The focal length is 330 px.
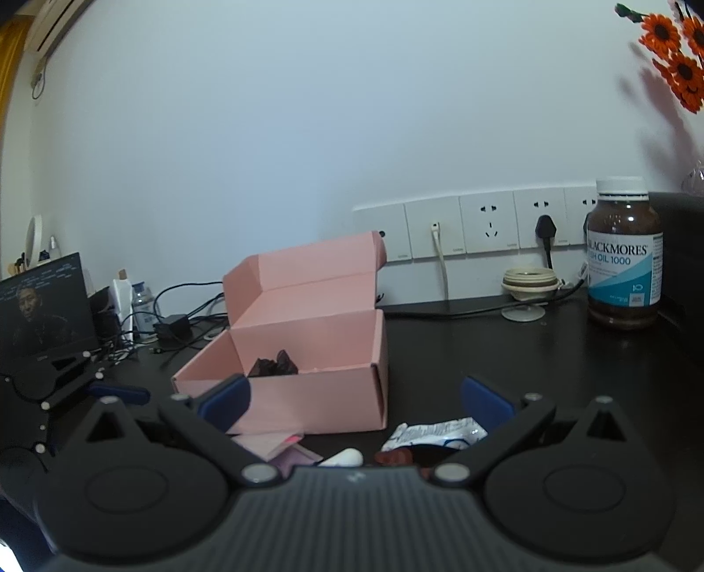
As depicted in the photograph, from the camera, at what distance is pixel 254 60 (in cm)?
48.6

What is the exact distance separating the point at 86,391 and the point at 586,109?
711mm

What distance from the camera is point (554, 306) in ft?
1.24

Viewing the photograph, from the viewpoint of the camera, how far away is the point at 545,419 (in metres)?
0.07

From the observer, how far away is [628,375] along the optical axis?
202 millimetres

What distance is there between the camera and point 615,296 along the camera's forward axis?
265mm

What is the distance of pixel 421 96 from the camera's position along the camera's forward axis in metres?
0.43

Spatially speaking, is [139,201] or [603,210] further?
[139,201]

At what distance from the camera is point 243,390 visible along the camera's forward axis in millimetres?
110

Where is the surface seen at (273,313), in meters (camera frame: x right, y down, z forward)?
(-0.094, 0.017, 0.377)

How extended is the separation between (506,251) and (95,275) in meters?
1.12

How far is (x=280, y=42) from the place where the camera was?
0.46 m

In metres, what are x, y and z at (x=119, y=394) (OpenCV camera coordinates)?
(-0.192, 0.078, 0.208)

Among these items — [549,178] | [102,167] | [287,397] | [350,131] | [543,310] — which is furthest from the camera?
[102,167]

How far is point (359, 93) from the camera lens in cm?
45.8

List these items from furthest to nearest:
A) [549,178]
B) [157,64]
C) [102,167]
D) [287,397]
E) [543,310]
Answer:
[102,167], [157,64], [549,178], [543,310], [287,397]

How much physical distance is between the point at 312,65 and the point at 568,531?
0.63m

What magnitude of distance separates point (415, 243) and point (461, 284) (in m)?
0.10

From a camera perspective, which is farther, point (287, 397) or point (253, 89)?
point (253, 89)

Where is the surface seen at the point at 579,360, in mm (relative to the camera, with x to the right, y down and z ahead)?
(214, 58, 250)

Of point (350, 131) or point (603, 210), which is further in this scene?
point (350, 131)

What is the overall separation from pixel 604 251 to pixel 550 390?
16.8 cm

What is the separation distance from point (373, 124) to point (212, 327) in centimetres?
46.3
